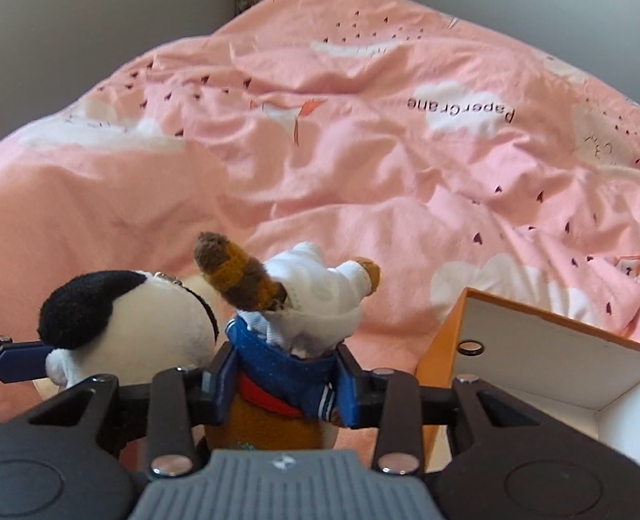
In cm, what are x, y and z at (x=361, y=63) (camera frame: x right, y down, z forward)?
(7.6, -32.9, 58.9)

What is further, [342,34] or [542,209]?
[342,34]

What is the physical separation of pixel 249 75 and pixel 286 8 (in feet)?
1.38

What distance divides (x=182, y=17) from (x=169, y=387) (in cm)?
189.9

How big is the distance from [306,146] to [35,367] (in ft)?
1.26

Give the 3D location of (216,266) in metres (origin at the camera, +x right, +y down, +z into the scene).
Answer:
(-0.030, 0.002, 0.109)

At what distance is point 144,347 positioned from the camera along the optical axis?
138mm

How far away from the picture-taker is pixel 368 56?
60.7 centimetres

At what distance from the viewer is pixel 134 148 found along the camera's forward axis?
0.33 metres

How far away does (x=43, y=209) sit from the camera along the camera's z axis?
0.25 m

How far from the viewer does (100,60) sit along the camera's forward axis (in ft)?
3.92

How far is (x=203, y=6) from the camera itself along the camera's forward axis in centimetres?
153.9

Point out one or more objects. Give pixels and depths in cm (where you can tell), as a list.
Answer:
- orange box (442, 353)
- small brown doll (287, 326): 12.1 cm

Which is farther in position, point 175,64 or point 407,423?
point 175,64

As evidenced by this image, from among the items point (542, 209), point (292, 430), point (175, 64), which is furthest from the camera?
point (175, 64)

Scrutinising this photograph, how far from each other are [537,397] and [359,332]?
0.620ft

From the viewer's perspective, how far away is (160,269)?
1.081 ft

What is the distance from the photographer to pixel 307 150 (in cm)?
44.7
